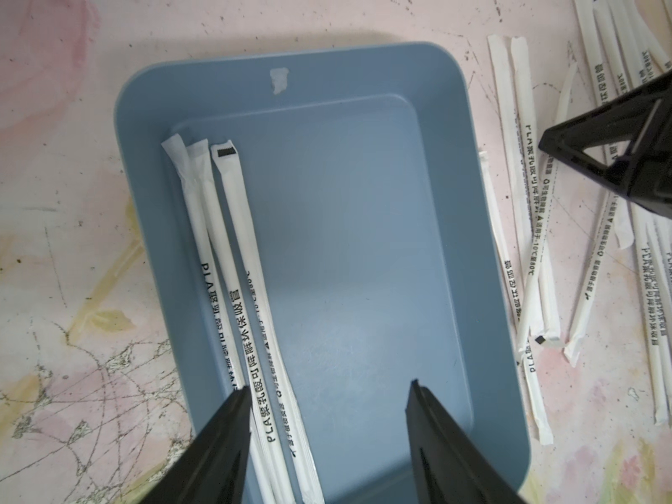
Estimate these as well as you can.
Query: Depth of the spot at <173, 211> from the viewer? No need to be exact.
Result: About 16 centimetres.
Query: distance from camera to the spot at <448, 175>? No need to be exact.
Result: It's 19 centimetres away.
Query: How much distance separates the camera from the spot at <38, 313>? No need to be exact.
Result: That's 15 centimetres.
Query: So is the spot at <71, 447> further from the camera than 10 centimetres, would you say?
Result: yep
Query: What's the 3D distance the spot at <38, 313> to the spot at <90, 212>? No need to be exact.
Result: Roughly 6 centimetres.
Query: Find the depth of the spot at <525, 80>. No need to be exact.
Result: The spot at <525, 80> sits about 23 centimetres away.
